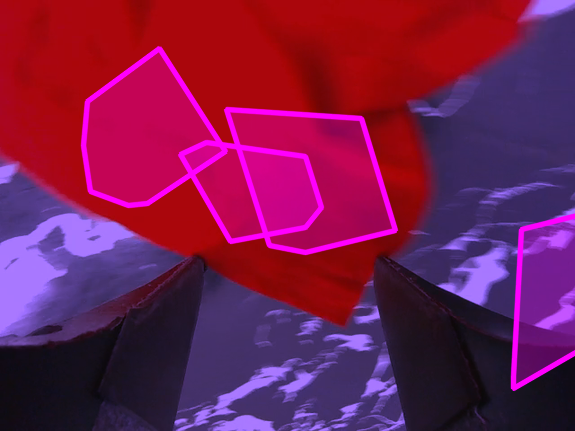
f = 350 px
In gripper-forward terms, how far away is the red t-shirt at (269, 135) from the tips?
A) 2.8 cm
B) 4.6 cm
A)
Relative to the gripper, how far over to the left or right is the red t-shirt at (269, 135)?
Left: 0.6 cm
